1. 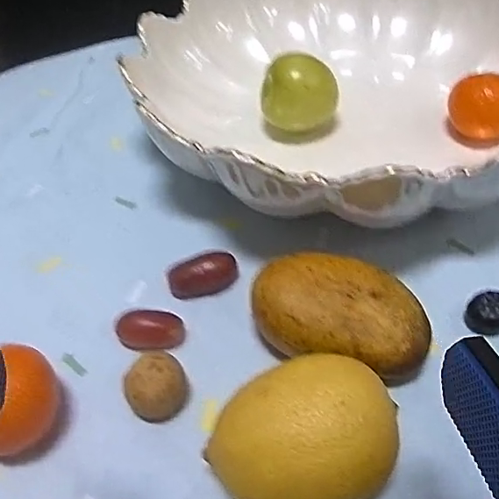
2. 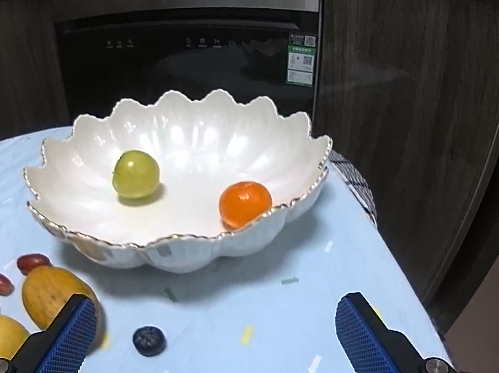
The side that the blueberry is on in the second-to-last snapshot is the right.
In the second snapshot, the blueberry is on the left.
